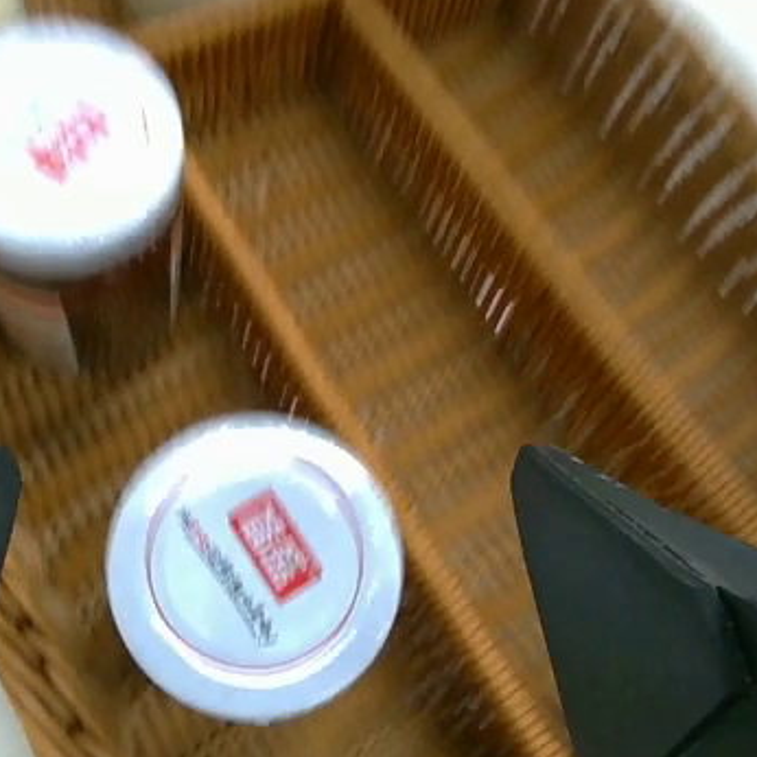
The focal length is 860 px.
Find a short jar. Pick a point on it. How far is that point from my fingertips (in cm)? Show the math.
Where the fingertips would meet: at (260, 466), depth ≈ 14.9 cm
Short jar: at (252, 561), depth ≈ 17.9 cm
Forward = object depth − fingertip depth = 17.9 − 14.9 = 3.0 cm
Right of the fingertips ≈ -0.3 cm
Down from the fingertips ≈ 2.3 cm
Straight-line distance = √(forward² + right² + down²) = √(3.0² + (-0.3)² + 2.3²) = 3.8 cm
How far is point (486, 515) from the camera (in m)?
0.288
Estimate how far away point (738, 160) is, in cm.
29.6
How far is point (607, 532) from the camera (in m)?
0.106
